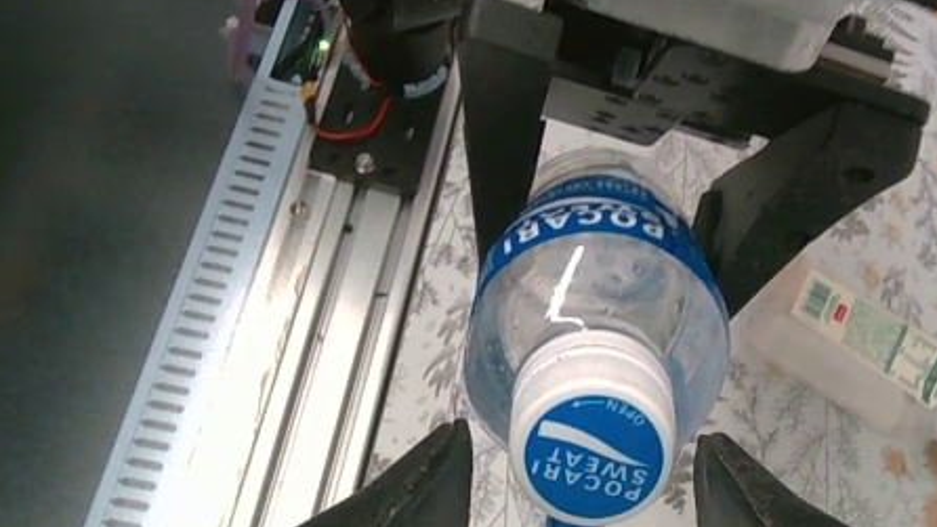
Does a band rising from the image's bottom edge touch the slimmer bottle seen at (872, 339) before it touches the blue-topped cap seen at (593, 444)?
no
Suppose a hand passes sideways just in front of the lens, blocking the slimmer bottle seen at (872, 339) later than the blue-topped cap seen at (593, 444). From which side, left or right, did it enter?
left
With +z pointing forward from the camera, does the slimmer bottle seen at (872, 339) have the greater z coordinate compared with the blue-topped cap seen at (593, 444)?
yes
If the robot pushed the slimmer bottle seen at (872, 339) sideways toward the blue-topped cap seen at (593, 444), would it push to the left or right, as seen by the camera?
left
Starting a slow upward pan at the bottom of the picture, which would a viewer see before the other: the blue-topped cap seen at (593, 444) or the slimmer bottle seen at (872, 339)?
the blue-topped cap
If this scene were split into depth-ordered layers for compositing, would the layer for the slimmer bottle seen at (872, 339) sit above the layer for the blue-topped cap seen at (593, 444)?
no
